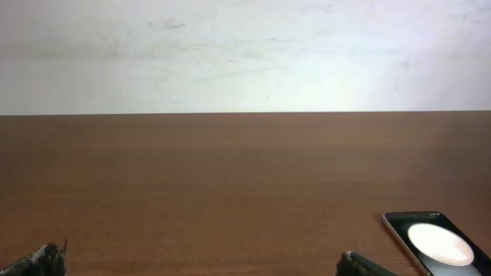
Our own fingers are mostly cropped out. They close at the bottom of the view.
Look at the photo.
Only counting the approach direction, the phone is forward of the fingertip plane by 16 centimetres.
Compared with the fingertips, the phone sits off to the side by 25 centimetres right.
